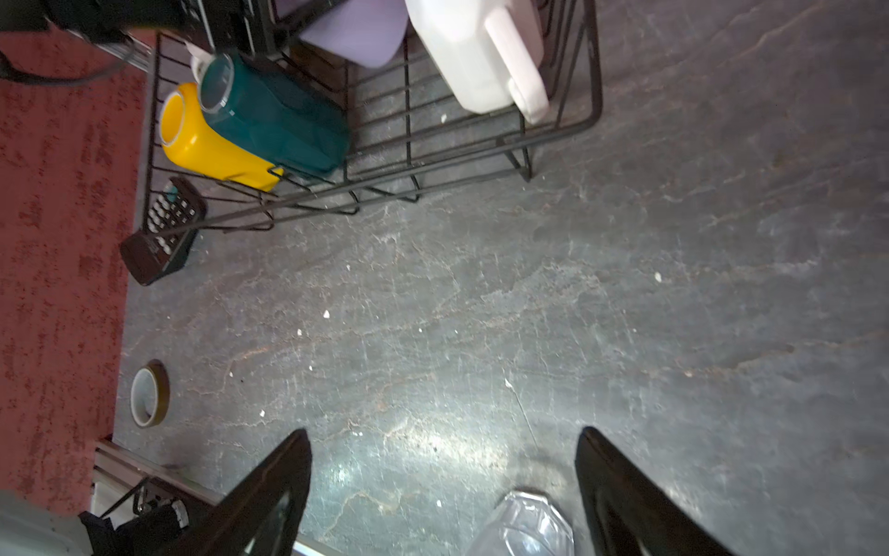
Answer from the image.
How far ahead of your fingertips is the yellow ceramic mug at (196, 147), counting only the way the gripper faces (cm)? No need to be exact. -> 26
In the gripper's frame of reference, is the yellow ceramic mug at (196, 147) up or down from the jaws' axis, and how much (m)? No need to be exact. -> up by 0.05
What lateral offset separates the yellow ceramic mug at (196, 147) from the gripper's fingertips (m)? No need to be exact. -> left by 0.23
